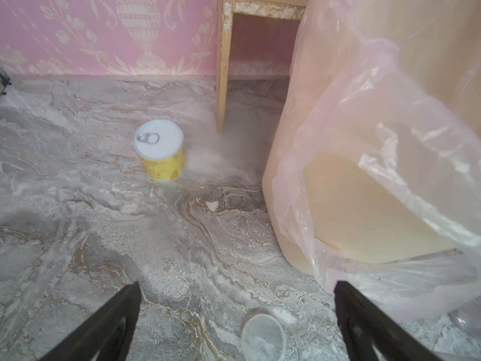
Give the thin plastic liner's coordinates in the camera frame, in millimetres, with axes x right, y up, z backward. 84, -3, -76
